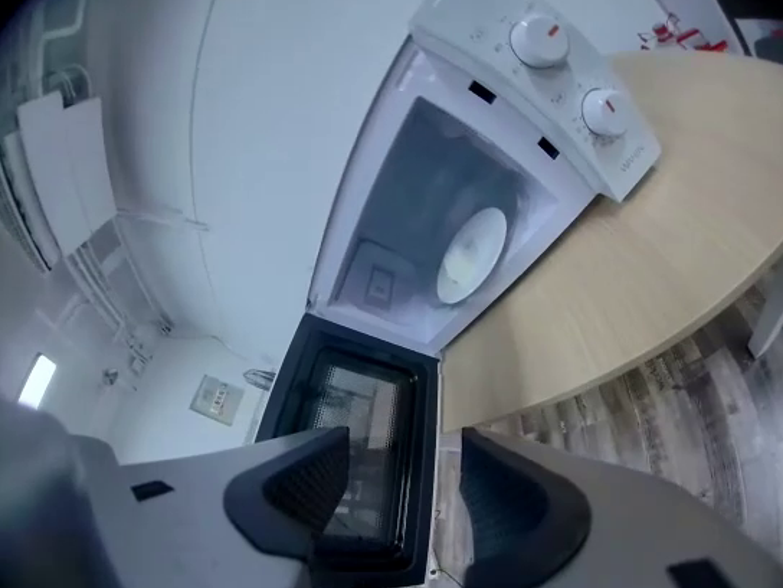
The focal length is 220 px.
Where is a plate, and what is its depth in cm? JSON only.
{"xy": [471, 252], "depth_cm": 28.7}
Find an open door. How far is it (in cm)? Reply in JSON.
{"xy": [361, 448], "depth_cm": 25.3}
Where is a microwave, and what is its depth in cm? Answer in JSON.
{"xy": [518, 141], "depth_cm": 15.1}
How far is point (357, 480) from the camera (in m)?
0.23
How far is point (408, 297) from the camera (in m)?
0.45
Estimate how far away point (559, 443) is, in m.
0.68
